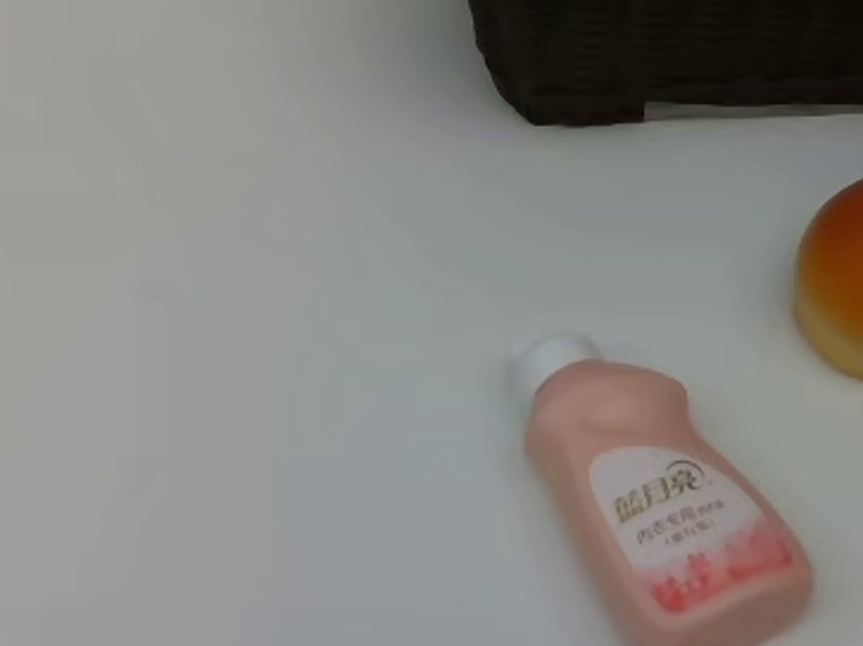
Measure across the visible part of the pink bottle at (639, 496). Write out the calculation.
Physical span ≈ 4.9 cm
Opposite edges: (573, 530), (720, 456)
Apparent span = √((720 - 573)² + (530 - 456)²) = 165 px
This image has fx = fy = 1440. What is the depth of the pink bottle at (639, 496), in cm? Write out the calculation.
Depth = focal length · physical span / apparent span = 1440 · 4.9 / 165 = 42.8 cm
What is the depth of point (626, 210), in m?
0.523
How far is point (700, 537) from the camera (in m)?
0.405
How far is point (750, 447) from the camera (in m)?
0.464
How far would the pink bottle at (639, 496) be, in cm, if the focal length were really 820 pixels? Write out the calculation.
Depth = focal length · physical span / apparent span = 820 · 4.9 / 165 = 24.4 cm
